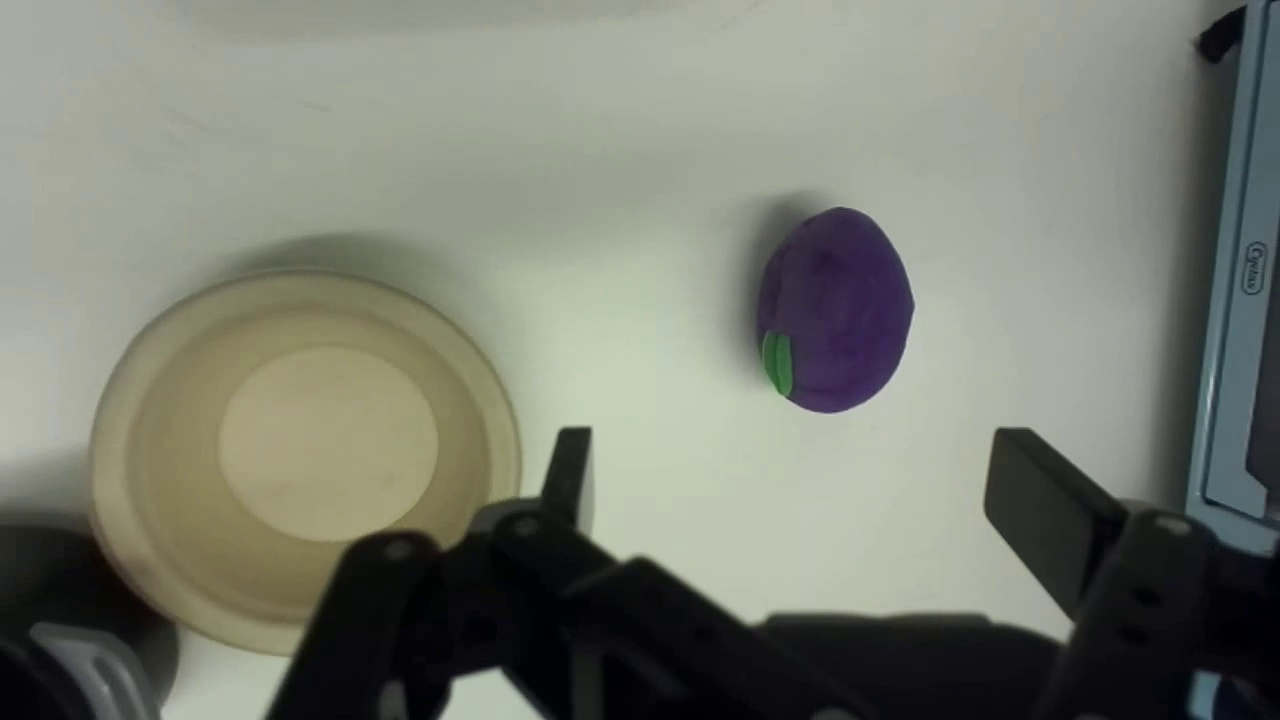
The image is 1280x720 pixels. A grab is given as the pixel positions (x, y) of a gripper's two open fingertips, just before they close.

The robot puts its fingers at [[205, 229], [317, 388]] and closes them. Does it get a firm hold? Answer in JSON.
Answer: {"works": true}

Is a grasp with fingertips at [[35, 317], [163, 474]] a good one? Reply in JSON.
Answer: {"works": false, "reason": "finger_hits_object"}

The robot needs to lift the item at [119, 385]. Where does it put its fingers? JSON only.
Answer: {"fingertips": [[124, 321], [251, 394]]}

